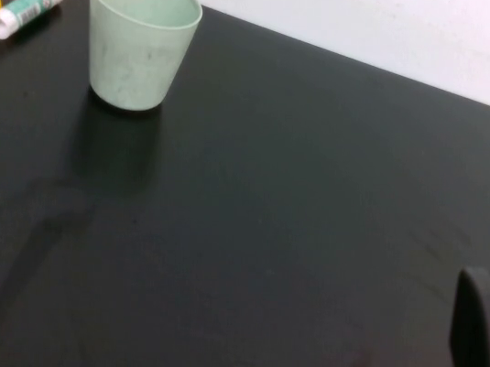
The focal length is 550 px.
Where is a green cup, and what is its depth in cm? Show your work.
Position in the image: (134, 55)
Endpoints: (90, 39), (190, 39)
Size in the image = 190 − 90 = 100 px
Real size ≈ 7.1 cm
Depth = focal length × real size ÷ size in the image = 550 × 7.1 ÷ 100 = 39.0 cm
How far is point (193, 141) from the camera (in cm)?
43.0
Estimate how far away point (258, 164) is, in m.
0.438
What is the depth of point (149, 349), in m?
0.298
